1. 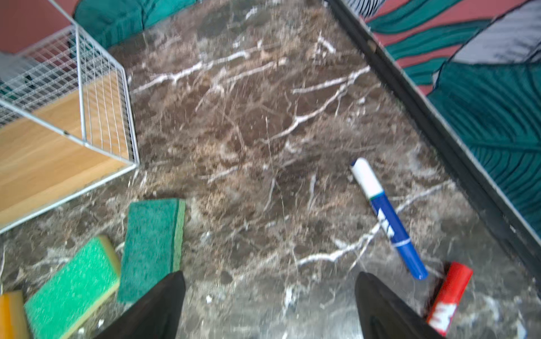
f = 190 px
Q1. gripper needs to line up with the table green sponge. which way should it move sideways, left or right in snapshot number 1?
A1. left

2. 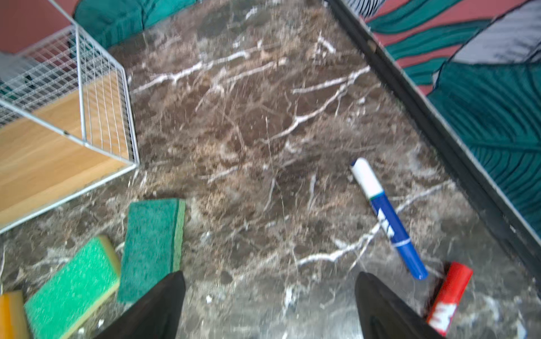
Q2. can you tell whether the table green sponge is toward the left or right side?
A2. left

